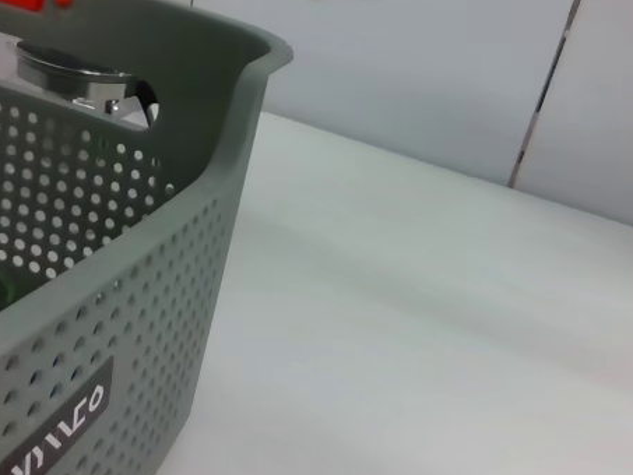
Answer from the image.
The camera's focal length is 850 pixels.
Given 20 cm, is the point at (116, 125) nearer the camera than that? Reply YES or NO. NO
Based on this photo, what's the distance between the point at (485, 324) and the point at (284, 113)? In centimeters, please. Between the point at (485, 324) and the point at (284, 113), the distance is 41 cm.
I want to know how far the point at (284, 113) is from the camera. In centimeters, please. The z-distance from the camera to the point at (284, 113) is 91 cm.
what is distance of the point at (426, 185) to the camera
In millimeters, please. In camera coordinates, the point at (426, 185) has a depth of 811 mm.
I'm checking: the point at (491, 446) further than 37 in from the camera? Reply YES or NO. NO
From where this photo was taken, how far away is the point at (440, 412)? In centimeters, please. The point at (440, 412) sits 48 cm from the camera.
